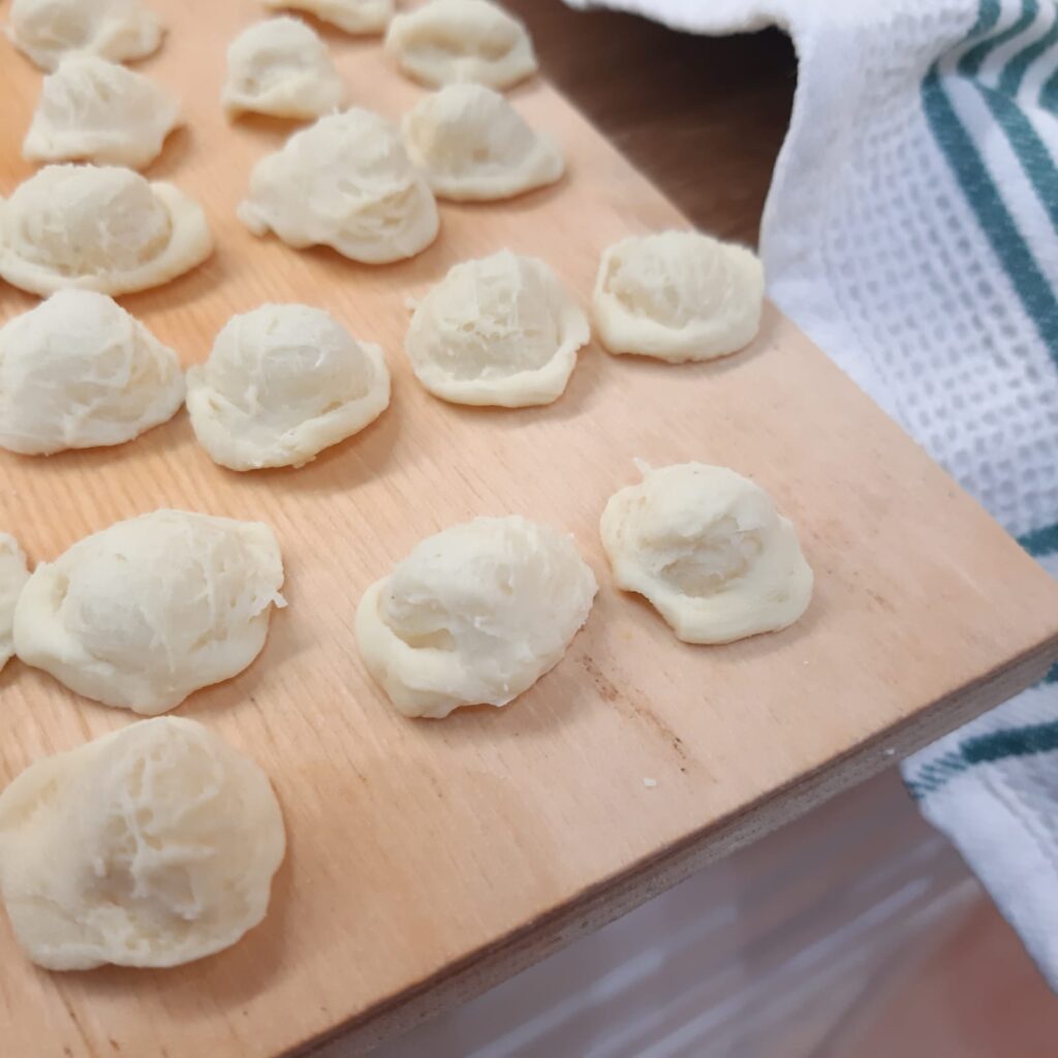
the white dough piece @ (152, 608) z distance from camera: 0.14 m
